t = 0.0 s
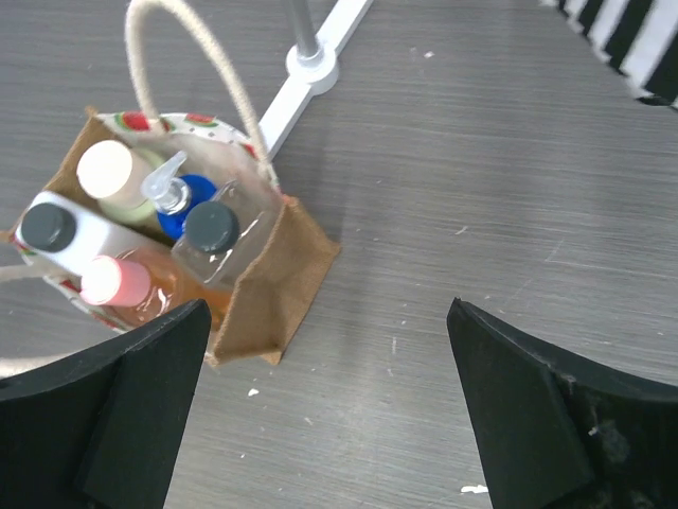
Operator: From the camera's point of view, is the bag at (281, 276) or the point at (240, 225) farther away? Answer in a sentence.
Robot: Comparing the bag at (281, 276) and the point at (240, 225), the more distant object is the bag at (281, 276).
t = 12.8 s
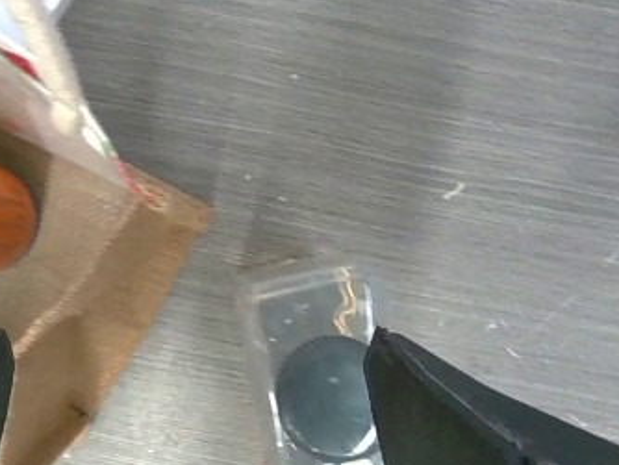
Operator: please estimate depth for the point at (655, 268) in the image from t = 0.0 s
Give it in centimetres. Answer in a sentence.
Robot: Looking through the camera, the point at (655, 268) in the image from t = 0.0 s is about 39.6 centimetres away.
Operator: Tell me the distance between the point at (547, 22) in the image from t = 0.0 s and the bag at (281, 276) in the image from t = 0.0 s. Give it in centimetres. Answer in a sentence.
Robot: The point at (547, 22) in the image from t = 0.0 s and the bag at (281, 276) in the image from t = 0.0 s are 41.2 centimetres apart.
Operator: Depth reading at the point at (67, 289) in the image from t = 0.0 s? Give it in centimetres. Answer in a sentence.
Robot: From the lens, the point at (67, 289) in the image from t = 0.0 s is about 32.1 centimetres away.
